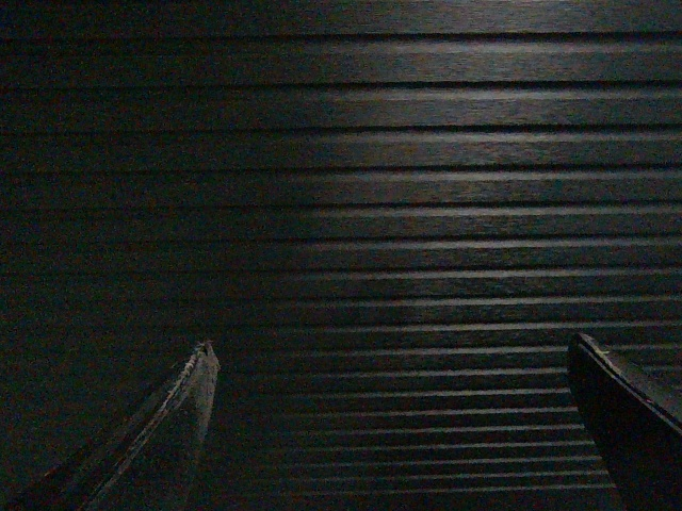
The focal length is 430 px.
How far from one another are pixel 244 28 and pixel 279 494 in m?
0.357

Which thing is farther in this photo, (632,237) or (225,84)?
(632,237)

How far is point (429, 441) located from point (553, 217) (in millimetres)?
217

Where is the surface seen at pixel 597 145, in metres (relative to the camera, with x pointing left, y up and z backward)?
(-0.139, 0.068, -0.240)

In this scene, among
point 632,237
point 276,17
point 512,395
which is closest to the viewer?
point 276,17

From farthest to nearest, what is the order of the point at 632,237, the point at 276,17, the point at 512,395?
the point at 512,395, the point at 632,237, the point at 276,17

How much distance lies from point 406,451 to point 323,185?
0.245 m

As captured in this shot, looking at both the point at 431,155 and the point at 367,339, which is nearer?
the point at 431,155

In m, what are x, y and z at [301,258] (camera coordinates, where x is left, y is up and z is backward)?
(0.031, 0.004, -0.267)

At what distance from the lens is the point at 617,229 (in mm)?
272

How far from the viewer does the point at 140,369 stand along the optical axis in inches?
12.09

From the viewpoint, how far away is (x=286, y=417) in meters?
0.354

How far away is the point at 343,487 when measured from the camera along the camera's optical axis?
369 millimetres

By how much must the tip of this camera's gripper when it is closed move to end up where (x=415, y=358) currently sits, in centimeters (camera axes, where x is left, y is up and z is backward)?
(-3.9, -4.8, -22.2)

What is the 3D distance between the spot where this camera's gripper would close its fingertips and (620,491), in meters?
0.052

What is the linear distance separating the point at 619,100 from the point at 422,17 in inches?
4.55

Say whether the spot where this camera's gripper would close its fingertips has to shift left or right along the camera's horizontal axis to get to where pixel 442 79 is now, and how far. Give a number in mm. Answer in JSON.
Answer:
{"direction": "right", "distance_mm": 39}

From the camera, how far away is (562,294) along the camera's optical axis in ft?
0.953

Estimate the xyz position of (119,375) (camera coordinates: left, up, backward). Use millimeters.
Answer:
(162, -78, -299)

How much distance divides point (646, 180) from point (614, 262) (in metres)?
0.068

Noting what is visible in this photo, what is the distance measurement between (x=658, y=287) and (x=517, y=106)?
180mm

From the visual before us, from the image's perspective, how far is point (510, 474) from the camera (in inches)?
15.17

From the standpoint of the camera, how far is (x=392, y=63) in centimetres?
21.8

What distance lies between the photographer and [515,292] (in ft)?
0.933

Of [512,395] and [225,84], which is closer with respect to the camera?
[225,84]

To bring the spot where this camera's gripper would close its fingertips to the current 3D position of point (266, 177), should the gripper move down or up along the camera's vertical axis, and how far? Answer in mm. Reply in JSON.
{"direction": "up", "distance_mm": 72}

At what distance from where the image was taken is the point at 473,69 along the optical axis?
22.1cm
